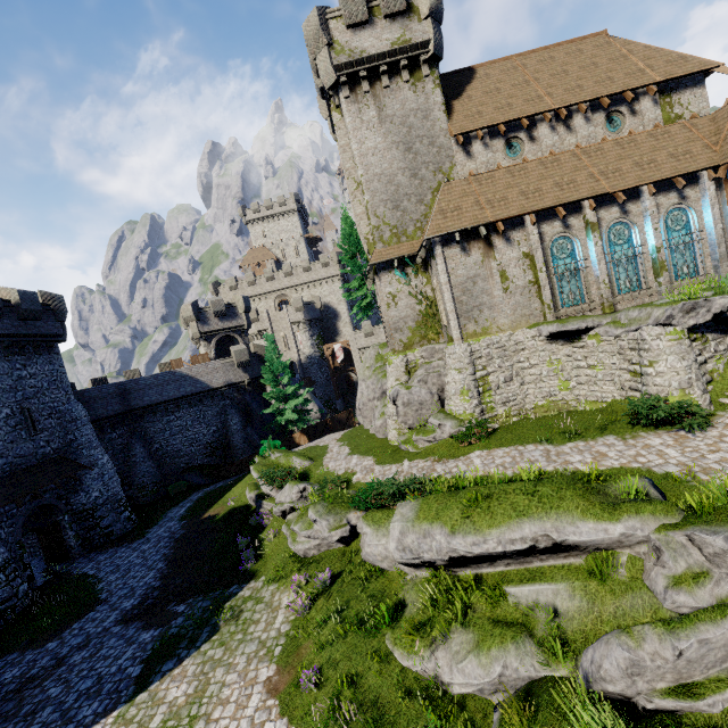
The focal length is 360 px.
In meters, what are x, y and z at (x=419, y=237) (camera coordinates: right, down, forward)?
(3.35, -7.69, 22.08)

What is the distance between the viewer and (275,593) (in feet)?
45.6

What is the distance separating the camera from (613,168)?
19016 mm

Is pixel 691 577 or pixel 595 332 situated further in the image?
pixel 595 332

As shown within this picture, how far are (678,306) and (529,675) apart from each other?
13691 mm

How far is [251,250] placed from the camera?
68.9 meters

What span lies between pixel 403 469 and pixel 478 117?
810 inches

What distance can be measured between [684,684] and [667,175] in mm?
21761

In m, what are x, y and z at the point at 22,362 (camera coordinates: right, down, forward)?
(-21.10, -0.11, 22.47)

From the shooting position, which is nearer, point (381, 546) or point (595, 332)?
point (381, 546)

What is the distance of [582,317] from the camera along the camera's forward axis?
1738 centimetres

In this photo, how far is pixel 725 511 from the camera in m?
7.09

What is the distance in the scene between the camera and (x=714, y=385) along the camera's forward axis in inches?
557

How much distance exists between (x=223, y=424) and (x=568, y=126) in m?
35.5

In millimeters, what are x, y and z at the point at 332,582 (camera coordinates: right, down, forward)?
(-1124, 7867, 13078)

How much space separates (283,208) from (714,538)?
72934 millimetres

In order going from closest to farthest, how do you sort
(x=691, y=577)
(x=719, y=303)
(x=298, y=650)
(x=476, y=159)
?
1. (x=691, y=577)
2. (x=298, y=650)
3. (x=719, y=303)
4. (x=476, y=159)

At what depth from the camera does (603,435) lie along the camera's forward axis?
13.9 m

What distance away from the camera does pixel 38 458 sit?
2202 centimetres

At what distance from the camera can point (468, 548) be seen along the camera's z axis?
9.37 metres

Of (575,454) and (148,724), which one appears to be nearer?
(148,724)

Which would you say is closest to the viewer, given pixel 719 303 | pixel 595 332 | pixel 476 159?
pixel 719 303

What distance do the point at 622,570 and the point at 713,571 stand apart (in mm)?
1595
